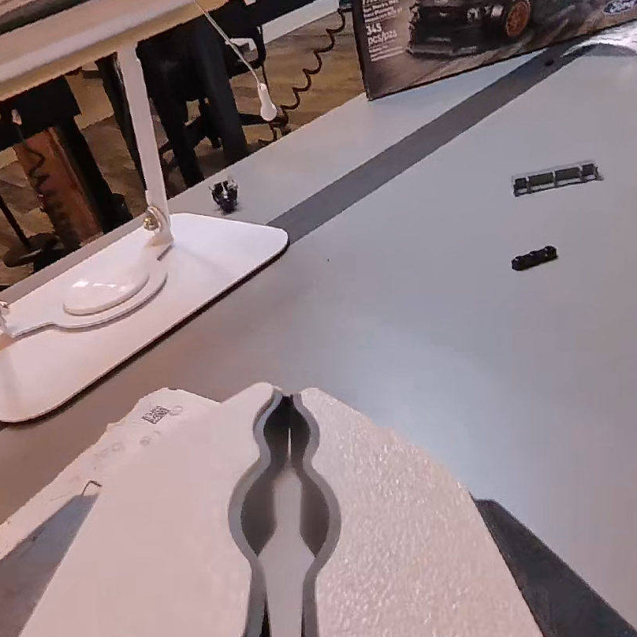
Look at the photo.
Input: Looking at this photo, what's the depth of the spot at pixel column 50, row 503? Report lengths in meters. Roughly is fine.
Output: Seen from the camera, the spot at pixel column 50, row 503 lies at a depth of 0.27 m.
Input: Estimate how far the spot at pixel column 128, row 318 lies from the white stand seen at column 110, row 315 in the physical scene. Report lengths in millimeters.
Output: Measured in 3D, the distance from the white stand seen at column 110, row 315 to the spot at pixel column 128, row 318 is 12 mm.
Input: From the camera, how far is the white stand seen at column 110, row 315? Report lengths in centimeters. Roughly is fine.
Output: The white stand seen at column 110, row 315 is at a depth of 41 cm.
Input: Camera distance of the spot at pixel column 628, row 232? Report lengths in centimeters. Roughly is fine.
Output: From the lens, the spot at pixel column 628, row 232 is about 35 cm away.
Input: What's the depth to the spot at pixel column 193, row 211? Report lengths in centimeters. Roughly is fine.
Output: Measured from the camera, the spot at pixel column 193, row 211 is 56 cm away.
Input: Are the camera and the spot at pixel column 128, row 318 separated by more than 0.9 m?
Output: No.
